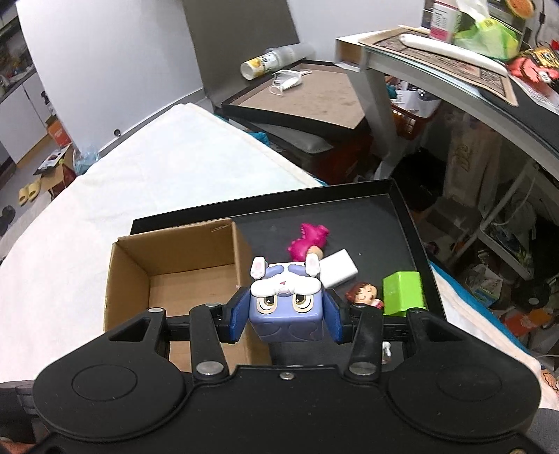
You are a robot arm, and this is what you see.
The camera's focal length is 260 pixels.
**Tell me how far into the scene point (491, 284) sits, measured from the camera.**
~505 mm

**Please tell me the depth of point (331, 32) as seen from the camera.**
~665 mm

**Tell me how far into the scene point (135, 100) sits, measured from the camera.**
~1208 mm

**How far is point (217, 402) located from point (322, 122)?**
~500 mm

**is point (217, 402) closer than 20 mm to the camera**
no

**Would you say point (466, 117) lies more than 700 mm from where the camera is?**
no

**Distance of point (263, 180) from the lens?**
~424 mm

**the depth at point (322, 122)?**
~471 mm

